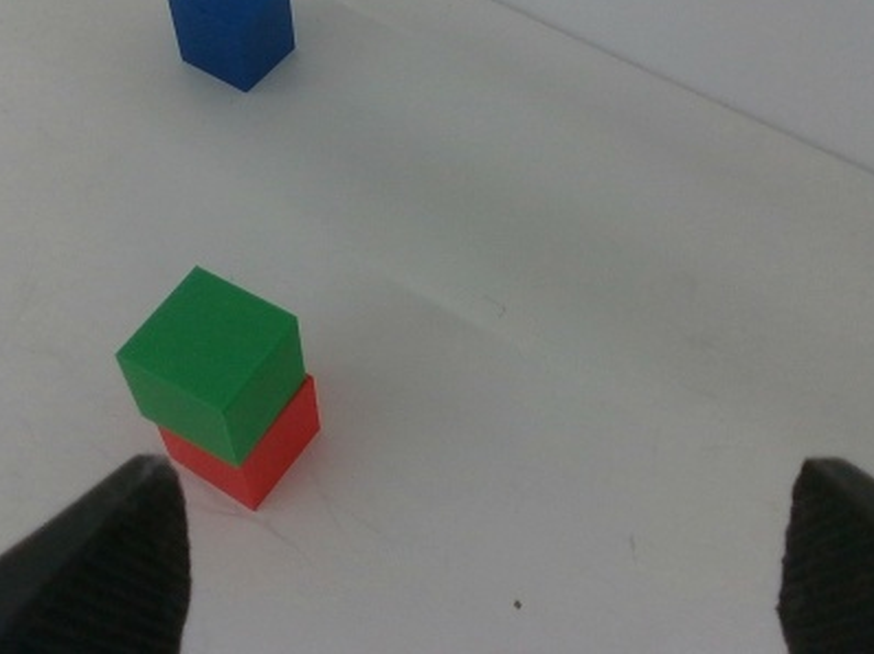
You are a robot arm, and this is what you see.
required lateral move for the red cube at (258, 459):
left
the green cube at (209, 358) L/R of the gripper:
left
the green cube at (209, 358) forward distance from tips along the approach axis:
24.8 cm
